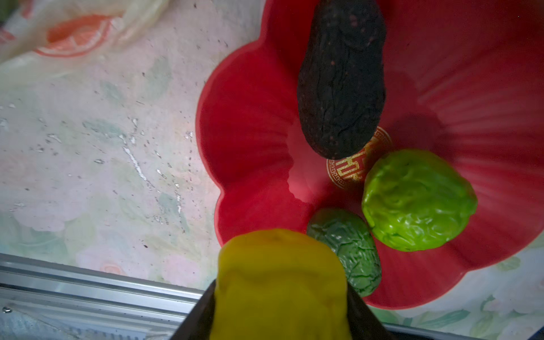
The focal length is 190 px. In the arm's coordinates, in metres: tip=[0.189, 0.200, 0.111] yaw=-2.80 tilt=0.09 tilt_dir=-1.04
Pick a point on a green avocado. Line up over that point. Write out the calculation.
Green avocado: at (347, 250)
Going straight down, the gripper lands at: (276, 196)
Gap right in the image ~ 0.056 m
Gap up in the image ~ -0.022 m
Image right, in the arm's axes = (cos(yaw), sin(yaw)) = (cos(-2.80), sin(-2.80)) = (-0.942, -0.335)
Image up, in the arm's axes = (-sin(yaw), cos(yaw)) = (0.335, -0.942)
Move = gap right * image right + gap up * image up = 0.056 * (-0.942, -0.335) + (-0.022) * (0.335, -0.942) = (-0.060, 0.002) m
Goal = tip + move = (0.189, 0.200) + (-0.060, 0.002) = (0.129, 0.202) m
Distance to move = sqrt((-0.060)**2 + 0.002**2) = 0.060 m
Lined up before moving (within 0.02 m)? 0.060 >= 0.02, so no
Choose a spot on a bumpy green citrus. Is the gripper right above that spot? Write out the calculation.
Bumpy green citrus: at (418, 200)
Going straight down, the gripper lands at: (276, 196)
Gap right in the image ~ 0.092 m
Gap up in the image ~ 0.023 m (measured in the arm's xy plane; from this camera angle, the point appears below the landing spot)
Image right, in the arm's axes = (cos(yaw), sin(yaw)) = (cos(-2.80), sin(-2.80)) = (-0.942, -0.335)
Image up, in the arm's axes = (-sin(yaw), cos(yaw)) = (0.335, -0.942)
Move = gap right * image right + gap up * image up = 0.092 * (-0.942, -0.335) + 0.023 * (0.335, -0.942) = (-0.079, -0.052) m
Goal = tip + move = (0.189, 0.200) + (-0.079, -0.052) = (0.110, 0.148) m
Distance to move = sqrt((-0.079)**2 + (-0.052)**2) = 0.095 m
Lined up (within 0.02 m)? 0.095 >= 0.02, so no
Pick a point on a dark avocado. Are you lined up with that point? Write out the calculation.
Dark avocado: at (341, 82)
Going straight down, the gripper lands at: (276, 196)
Gap right in the image ~ 0.033 m
Gap up in the image ~ 0.088 m
Image right, in the arm's axes = (cos(yaw), sin(yaw)) = (cos(-2.80), sin(-2.80)) = (-0.942, -0.335)
Image up, in the arm's axes = (-sin(yaw), cos(yaw)) = (0.335, -0.942)
Move = gap right * image right + gap up * image up = 0.033 * (-0.942, -0.335) + 0.088 * (0.335, -0.942) = (-0.002, -0.094) m
Goal = tip + move = (0.189, 0.200) + (-0.002, -0.094) = (0.187, 0.106) m
Distance to move = sqrt((-0.002)**2 + (-0.094)**2) = 0.094 m
Lined up (within 0.02 m)? 0.094 >= 0.02, so no
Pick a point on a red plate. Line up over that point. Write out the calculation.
Red plate: at (250, 117)
Going straight down, the gripper lands at: (276, 196)
Gap right in the image ~ -0.020 m
Gap up in the image ~ 0.067 m
Image right, in the arm's axes = (cos(yaw), sin(yaw)) = (cos(-2.80), sin(-2.80)) = (-0.942, -0.335)
Image up, in the arm's axes = (-sin(yaw), cos(yaw)) = (0.335, -0.942)
Move = gap right * image right + gap up * image up = -0.020 * (-0.942, -0.335) + 0.067 * (0.335, -0.942) = (0.041, -0.056) m
Goal = tip + move = (0.189, 0.200) + (0.041, -0.056) = (0.230, 0.144) m
Distance to move = sqrt(0.041**2 + (-0.056)**2) = 0.069 m
Lined up before moving (within 0.02 m)? 0.069 >= 0.02, so no
